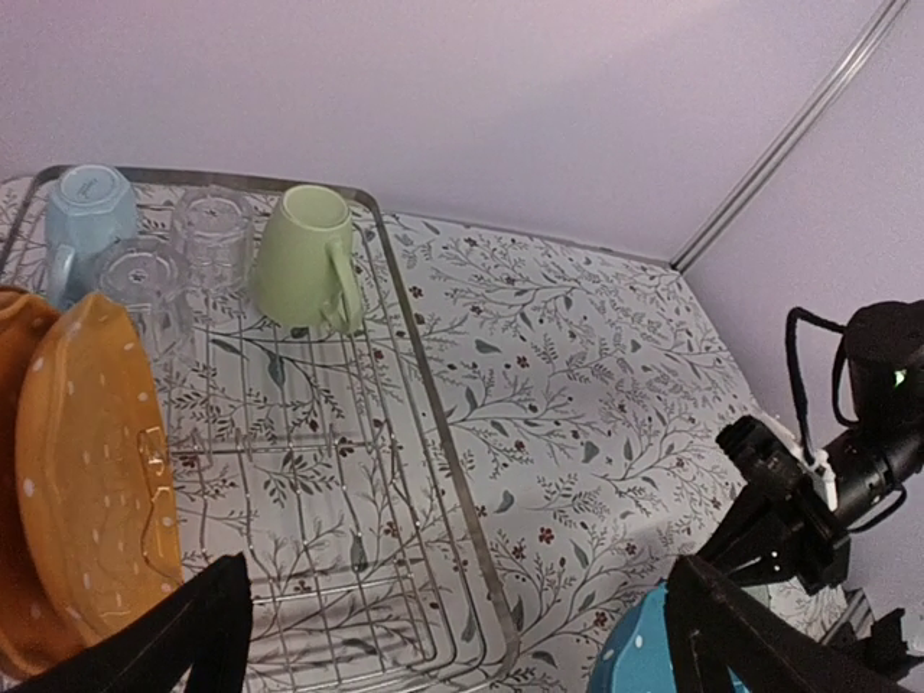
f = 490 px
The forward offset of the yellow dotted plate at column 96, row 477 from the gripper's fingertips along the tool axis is 2.9in.
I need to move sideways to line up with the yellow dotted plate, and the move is 6.7in left.
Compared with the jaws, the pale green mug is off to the left.
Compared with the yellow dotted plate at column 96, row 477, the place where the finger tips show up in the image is lower.
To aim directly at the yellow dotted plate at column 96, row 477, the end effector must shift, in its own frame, down.
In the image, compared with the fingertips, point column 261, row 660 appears lower.
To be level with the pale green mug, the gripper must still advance 11.3in.
